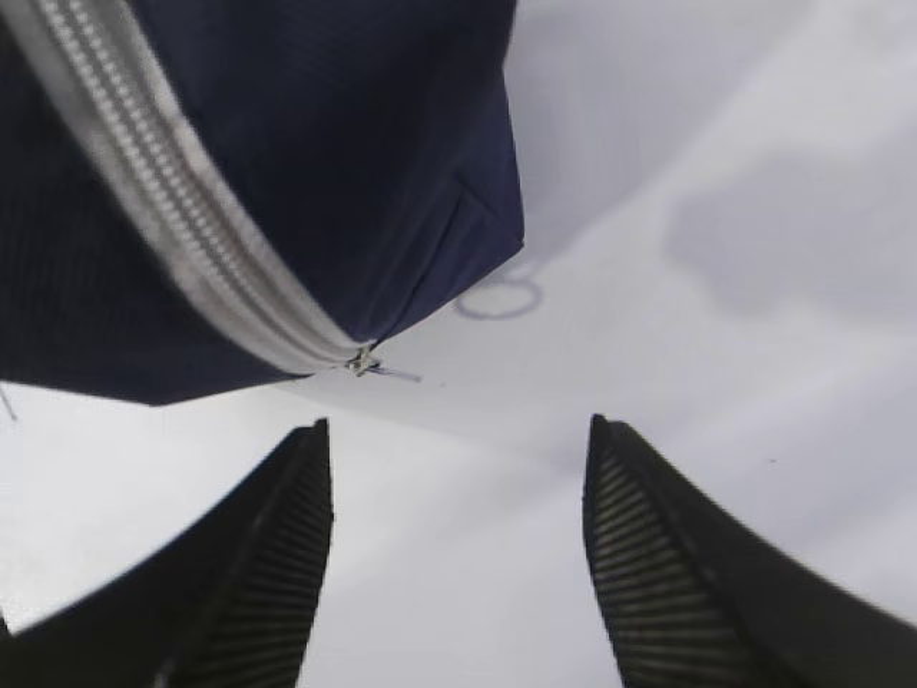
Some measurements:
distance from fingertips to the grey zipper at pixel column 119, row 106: 2.9 in
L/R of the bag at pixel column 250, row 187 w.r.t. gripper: Left
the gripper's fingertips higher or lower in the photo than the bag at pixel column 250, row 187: Lower
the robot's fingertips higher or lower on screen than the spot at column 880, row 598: Higher
